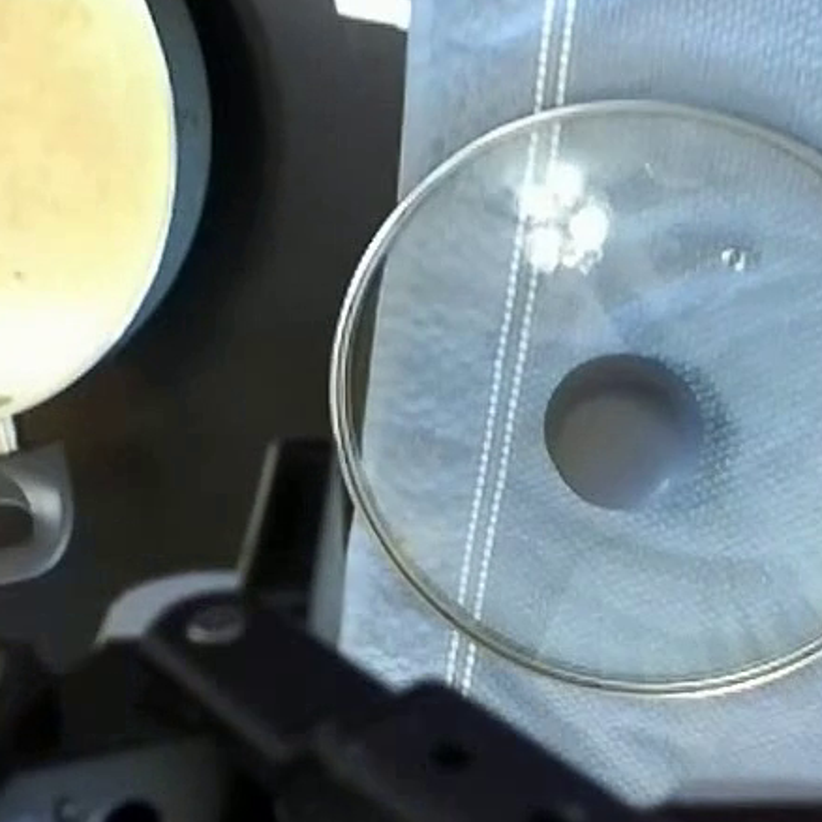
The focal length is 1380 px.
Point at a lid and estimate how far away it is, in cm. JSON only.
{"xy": [654, 331], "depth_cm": 57.4}
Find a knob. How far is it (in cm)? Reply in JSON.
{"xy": [620, 436], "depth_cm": 53.3}
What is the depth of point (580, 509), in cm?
60.3
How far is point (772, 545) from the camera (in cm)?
58.6
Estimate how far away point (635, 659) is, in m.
0.61
